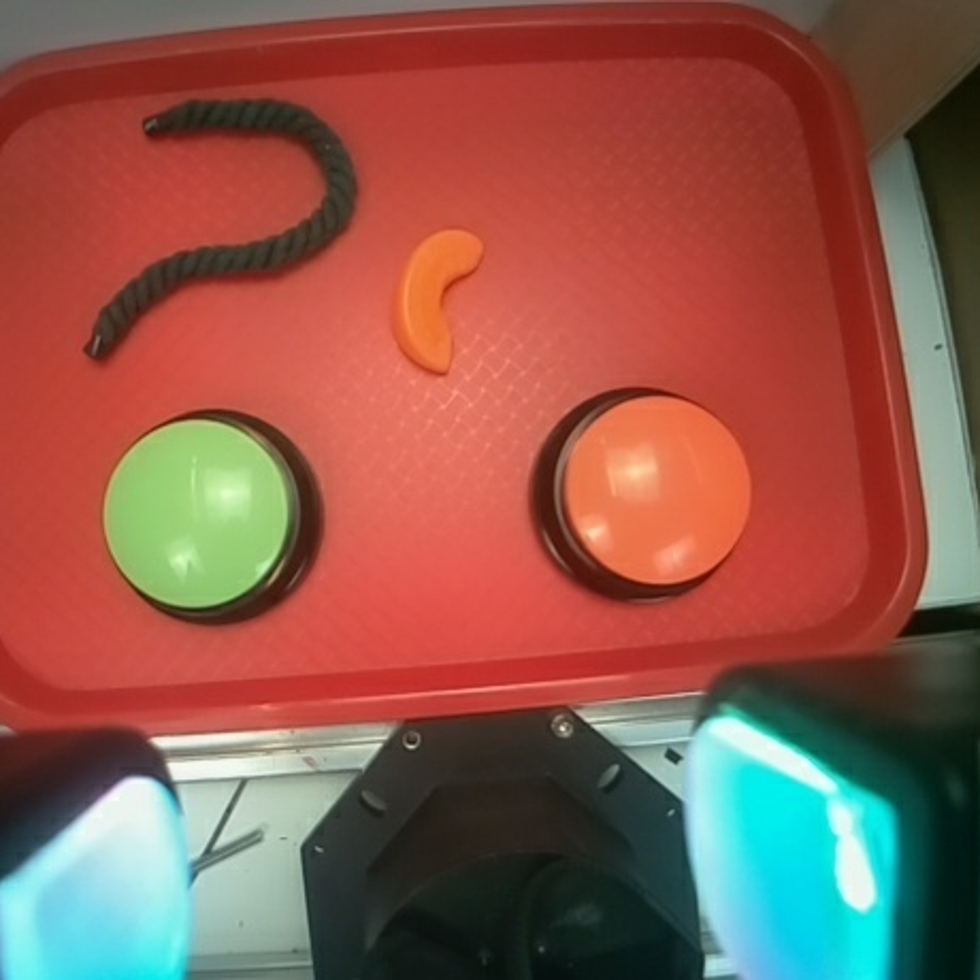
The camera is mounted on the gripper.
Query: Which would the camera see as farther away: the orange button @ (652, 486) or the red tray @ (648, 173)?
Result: red tray
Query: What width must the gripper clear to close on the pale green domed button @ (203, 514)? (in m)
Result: 0.076
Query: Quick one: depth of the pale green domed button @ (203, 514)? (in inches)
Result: 9.7
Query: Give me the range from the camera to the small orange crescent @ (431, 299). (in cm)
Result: 28.0
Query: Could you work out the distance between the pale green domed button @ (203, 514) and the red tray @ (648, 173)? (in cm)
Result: 23.6
